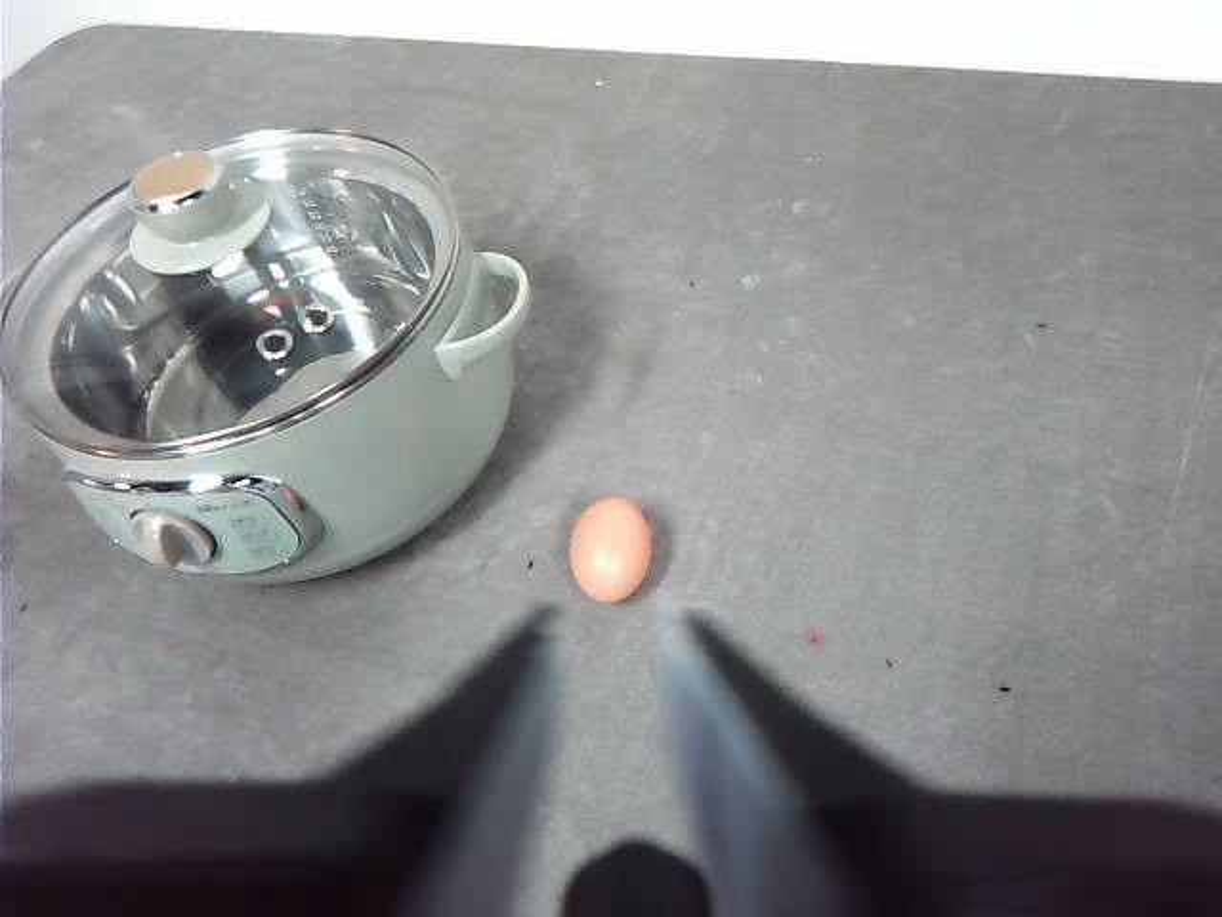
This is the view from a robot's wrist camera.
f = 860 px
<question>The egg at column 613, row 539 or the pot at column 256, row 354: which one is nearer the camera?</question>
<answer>The egg is closest.</answer>
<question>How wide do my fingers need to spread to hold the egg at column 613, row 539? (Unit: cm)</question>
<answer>That'd be about 4.2 centimetres.</answer>
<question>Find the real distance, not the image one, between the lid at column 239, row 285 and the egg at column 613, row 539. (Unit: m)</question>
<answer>I'd say 0.266 metres.</answer>
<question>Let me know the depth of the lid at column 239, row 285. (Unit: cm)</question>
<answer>Looks like 49.9 centimetres.</answer>
